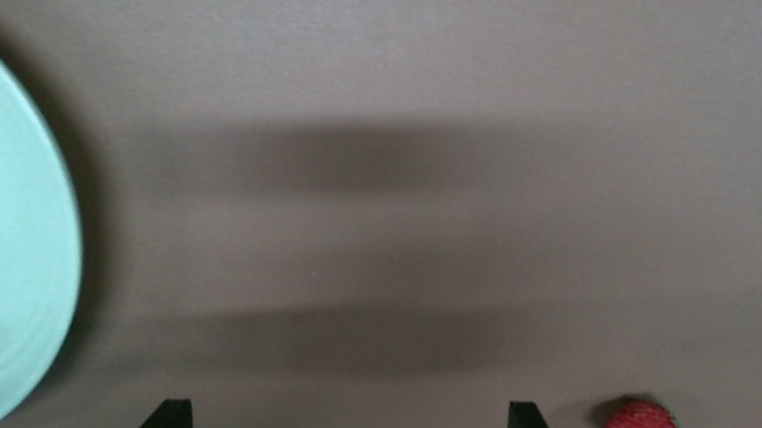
Where would you grab the plate near (8, 205), its left or right side, to pull it in toward the middle of the image? -> right
Of two statements, 'the plate near (8, 205) is left of the centre' and 'the plate near (8, 205) is right of the centre', which is false, the second or the first? -> the second
